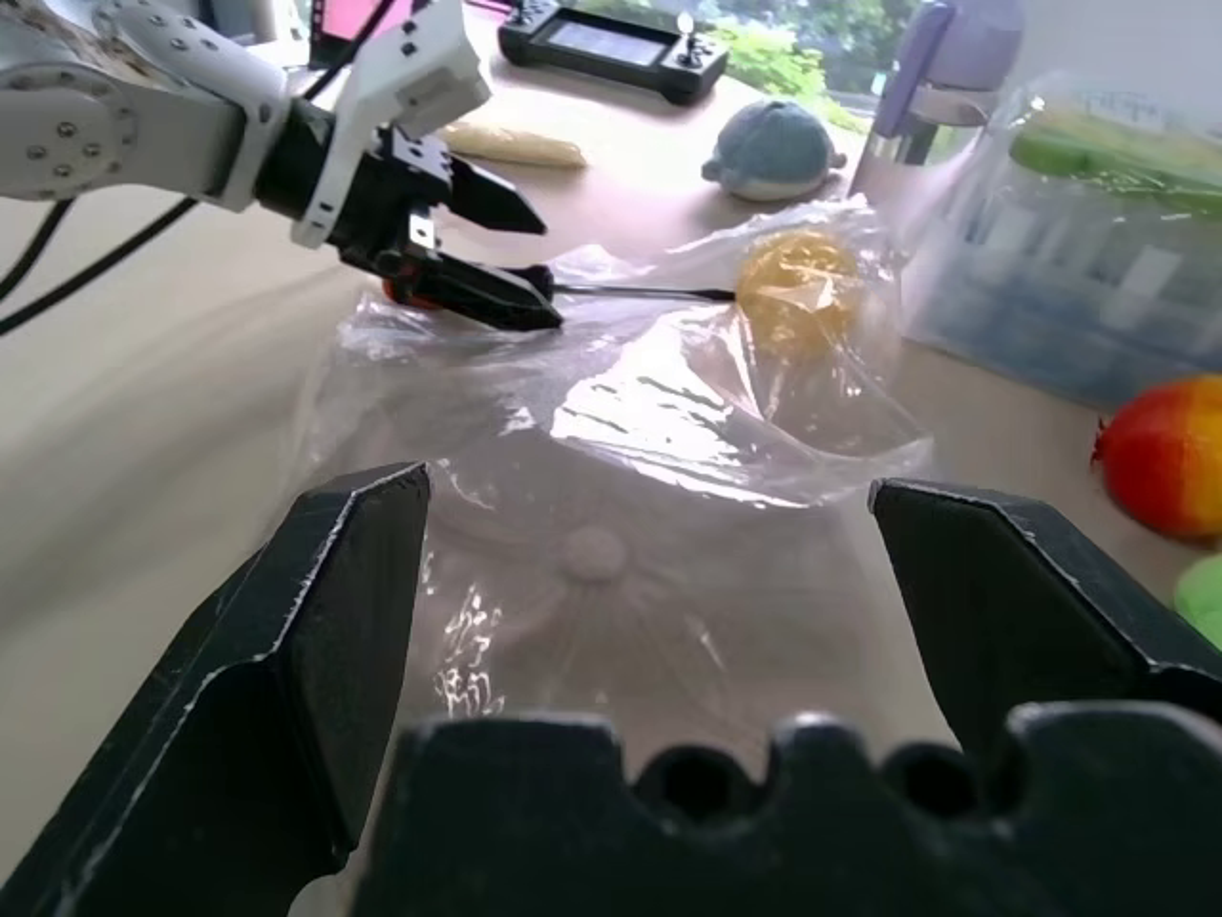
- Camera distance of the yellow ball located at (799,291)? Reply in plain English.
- The z-distance from the camera to the yellow ball located at (799,291) is 0.344 meters.
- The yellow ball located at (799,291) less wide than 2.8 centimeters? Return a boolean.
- false
